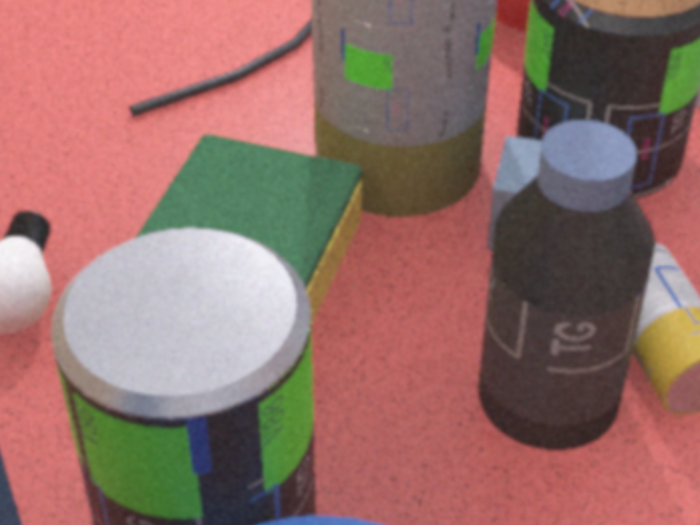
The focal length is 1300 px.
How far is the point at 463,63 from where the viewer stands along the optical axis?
0.52 m

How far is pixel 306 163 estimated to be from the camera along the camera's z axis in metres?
0.54

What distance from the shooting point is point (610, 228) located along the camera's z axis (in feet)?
1.35

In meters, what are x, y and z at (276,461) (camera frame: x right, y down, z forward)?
(-0.021, 0.058, 0.382)

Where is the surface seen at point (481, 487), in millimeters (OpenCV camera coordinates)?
(47, 80, 462)

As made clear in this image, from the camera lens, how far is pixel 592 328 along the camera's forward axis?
428 mm

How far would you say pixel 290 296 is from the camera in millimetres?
376

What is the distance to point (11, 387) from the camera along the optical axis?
1.625 feet

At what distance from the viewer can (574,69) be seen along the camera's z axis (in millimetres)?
523

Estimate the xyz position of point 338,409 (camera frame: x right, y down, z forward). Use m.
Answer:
(-0.004, 0.055, 0.488)

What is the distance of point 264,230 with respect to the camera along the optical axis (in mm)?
513

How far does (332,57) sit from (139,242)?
0.525 feet

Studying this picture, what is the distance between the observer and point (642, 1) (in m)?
0.49
